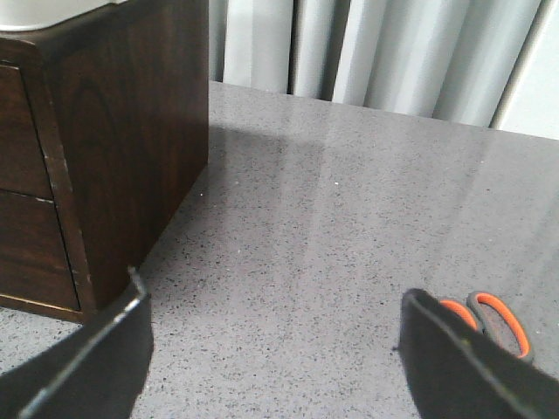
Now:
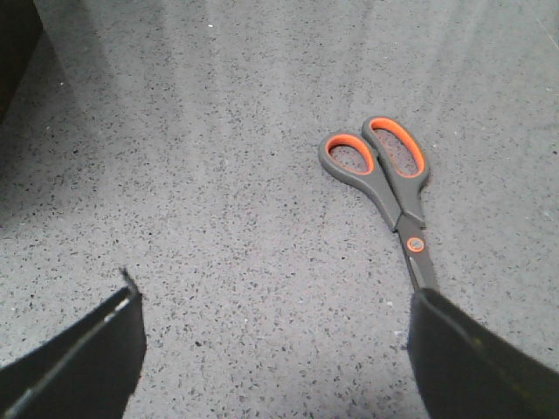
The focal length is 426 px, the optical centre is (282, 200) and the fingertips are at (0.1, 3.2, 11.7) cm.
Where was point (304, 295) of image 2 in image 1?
out of view
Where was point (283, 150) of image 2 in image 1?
[391, 301]
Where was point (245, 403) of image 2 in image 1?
out of view
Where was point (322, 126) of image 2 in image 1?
[429, 288]
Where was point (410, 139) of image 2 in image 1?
[515, 320]
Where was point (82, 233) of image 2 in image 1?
[213, 334]
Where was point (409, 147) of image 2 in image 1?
[513, 327]
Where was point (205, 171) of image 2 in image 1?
[321, 304]
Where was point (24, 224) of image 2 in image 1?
[169, 314]
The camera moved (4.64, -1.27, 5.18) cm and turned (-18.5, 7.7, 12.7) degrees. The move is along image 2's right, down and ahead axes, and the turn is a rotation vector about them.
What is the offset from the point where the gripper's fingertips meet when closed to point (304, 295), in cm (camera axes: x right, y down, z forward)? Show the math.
Match in image 1: out of view, so can't triangulate
Depth by eye: about 26.4 cm
Right of the camera = (x - centre x) * depth / focal length = (304 - 282) * 26.4 / 426 = 1.4 cm
Down from the camera = (y - centre y) * depth / focal length = (295 - 200) * 26.4 / 426 = 5.9 cm
From the fingertips = (right, down, depth) - fingertips = (1.4, 5.9, 26.4) - (0.1, 3.2, 11.7) = (1.3, 2.7, 14.7) cm
If I closed now, would that point be between the fingertips? no
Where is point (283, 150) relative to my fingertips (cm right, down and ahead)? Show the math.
Match in image 1: (391, 301)
Lens distortion: small
Corrected for the turn = (391, 301) rotated by (18.5, -7.7, -12.7) degrees = (334, 143)
Disparity in x = 334 - 283 = 51 px
Pixels from centre = 334 - 282 = 52 px
Depth = (focal length * move right - pixels from centre * move ahead) / disparity = (426 * 4.64 - 52 * 5.18) / 51 = (1976.64 - 269.36) / 51 = 1707.28 / 51 = 33.5 cm
Right of the camera = (x - centre x) * depth / focal length = (283 - 282) * 33.5 / 426 = 0.1 cm
Down from the camera = (y - centre y) * depth / focal length = (150 - 200) * 33.5 / 426 = -3.9 cm
From the fingertips = (right, down, depth) - fingertips = (0.1, -3.9, 33.5) - (0.1, 3.2, 11.7) = (0.0, -7.1, 21.8) cm
If I closed now, would that point be between the fingertips? no
